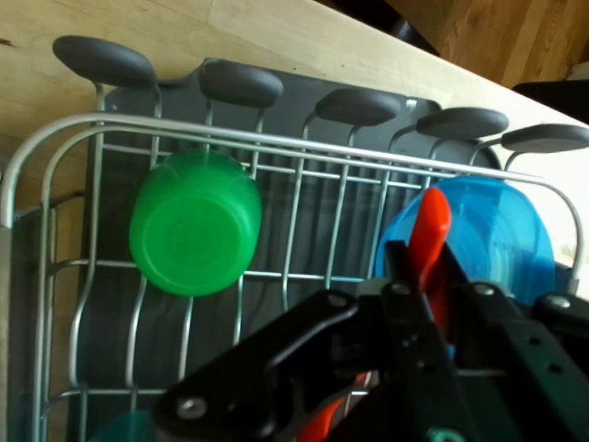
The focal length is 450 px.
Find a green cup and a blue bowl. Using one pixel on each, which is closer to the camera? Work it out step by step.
Green cup: pixel (196, 212), depth ≈ 20.9 cm
Blue bowl: pixel (499, 238), depth ≈ 33.1 cm
Comparison: 20.9 < 33.1
Closer: green cup
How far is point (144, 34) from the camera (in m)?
0.308
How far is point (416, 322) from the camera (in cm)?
10.4
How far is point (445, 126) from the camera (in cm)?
24.1
